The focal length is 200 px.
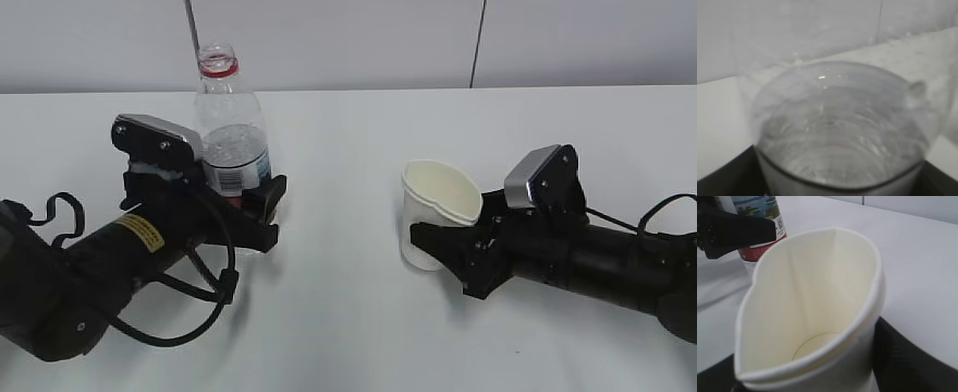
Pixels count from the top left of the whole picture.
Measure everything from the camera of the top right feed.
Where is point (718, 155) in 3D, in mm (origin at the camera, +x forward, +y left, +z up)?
(203, 110, -65)

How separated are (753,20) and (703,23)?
72mm

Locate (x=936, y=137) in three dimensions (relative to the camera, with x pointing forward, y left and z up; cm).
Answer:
(22.3, -12.0, -5.1)

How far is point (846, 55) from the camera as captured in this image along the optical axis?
0.438 meters

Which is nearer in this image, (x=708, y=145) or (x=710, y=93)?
(x=708, y=145)

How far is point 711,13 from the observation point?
0.300 m

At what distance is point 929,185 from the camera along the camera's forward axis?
0.073 metres

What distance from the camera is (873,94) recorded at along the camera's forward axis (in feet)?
1.057

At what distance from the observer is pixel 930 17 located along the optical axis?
550 mm

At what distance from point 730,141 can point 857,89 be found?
200 millimetres

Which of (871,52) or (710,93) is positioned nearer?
(710,93)

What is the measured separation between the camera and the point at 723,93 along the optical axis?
0.303m

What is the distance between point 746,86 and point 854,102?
17.3 centimetres

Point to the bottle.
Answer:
[839, 130]

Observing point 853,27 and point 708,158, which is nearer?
point 708,158

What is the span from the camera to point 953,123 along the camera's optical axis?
24.0 centimetres

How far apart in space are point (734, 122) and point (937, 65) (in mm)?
364

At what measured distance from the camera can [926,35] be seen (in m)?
0.549
